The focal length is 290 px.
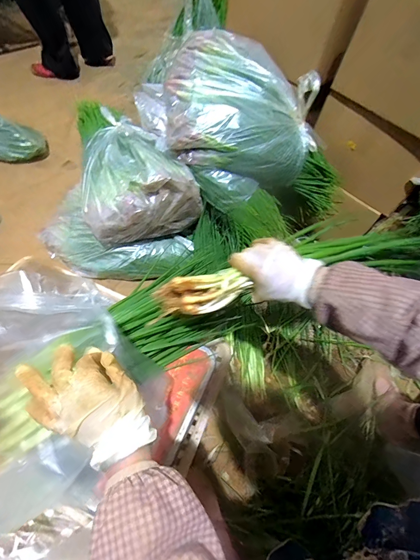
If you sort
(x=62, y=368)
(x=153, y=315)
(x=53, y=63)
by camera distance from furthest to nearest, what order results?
(x=53, y=63), (x=153, y=315), (x=62, y=368)

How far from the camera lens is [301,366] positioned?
2.704ft

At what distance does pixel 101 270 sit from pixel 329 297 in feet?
2.307

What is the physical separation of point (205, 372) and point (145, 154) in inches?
22.05

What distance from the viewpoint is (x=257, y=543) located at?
23.20 inches

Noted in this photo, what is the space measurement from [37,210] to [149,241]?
1.786 feet

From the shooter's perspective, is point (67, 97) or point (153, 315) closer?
point (153, 315)

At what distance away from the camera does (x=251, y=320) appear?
866mm

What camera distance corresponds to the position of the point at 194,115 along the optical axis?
73.7 cm

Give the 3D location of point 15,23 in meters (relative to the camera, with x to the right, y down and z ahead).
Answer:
(-0.953, -1.254, 1.439)

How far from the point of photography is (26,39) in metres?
1.483

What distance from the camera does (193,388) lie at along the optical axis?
0.534 meters

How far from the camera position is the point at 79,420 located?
11.60 inches

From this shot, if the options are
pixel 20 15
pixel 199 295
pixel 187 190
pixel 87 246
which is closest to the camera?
pixel 199 295

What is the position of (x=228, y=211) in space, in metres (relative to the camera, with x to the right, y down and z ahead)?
(0.054, -0.203, 0.875)

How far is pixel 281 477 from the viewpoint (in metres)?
0.678

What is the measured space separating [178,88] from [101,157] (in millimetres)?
263

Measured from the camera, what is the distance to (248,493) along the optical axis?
670mm

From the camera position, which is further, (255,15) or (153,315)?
(255,15)

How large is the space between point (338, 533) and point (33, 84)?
222.2 centimetres

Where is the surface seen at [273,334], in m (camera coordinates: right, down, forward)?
(0.187, 0.162, 0.869)

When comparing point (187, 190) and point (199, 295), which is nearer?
point (199, 295)

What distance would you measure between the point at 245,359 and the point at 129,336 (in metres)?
0.382
